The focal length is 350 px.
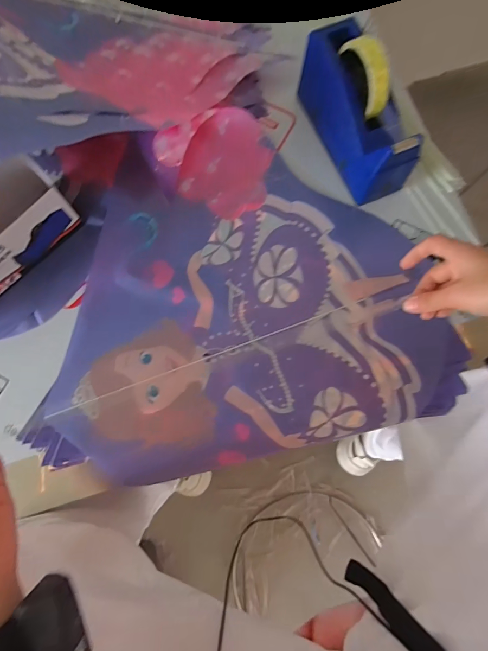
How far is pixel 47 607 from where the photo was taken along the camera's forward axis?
0.807ft

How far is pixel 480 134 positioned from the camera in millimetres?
938

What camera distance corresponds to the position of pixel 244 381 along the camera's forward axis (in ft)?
1.425

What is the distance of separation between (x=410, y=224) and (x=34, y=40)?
1.834 feet

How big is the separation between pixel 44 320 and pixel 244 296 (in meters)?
0.265

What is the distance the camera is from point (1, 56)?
15.47 inches

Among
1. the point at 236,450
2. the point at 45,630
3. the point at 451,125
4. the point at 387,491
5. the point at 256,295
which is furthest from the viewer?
the point at 451,125

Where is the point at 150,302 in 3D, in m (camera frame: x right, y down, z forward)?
(-0.123, -0.030, 0.459)

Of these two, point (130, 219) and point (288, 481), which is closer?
point (130, 219)

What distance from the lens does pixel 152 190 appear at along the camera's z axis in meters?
0.486

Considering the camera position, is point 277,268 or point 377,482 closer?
point 277,268

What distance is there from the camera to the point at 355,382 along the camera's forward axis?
43.4 cm

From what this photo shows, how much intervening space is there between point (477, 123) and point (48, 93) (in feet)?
3.419

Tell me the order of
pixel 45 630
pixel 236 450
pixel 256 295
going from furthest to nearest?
pixel 256 295
pixel 236 450
pixel 45 630

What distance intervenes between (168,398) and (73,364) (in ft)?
0.424

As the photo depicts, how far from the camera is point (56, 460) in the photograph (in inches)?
16.44

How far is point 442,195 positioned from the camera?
1.614ft

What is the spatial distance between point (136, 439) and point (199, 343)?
138mm

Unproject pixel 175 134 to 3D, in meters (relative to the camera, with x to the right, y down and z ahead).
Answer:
(-0.091, -0.254, 0.465)

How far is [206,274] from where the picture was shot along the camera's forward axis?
468 millimetres

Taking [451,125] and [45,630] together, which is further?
[451,125]

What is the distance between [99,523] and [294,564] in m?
0.543

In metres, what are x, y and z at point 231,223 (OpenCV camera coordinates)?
(-0.017, -0.142, 0.485)
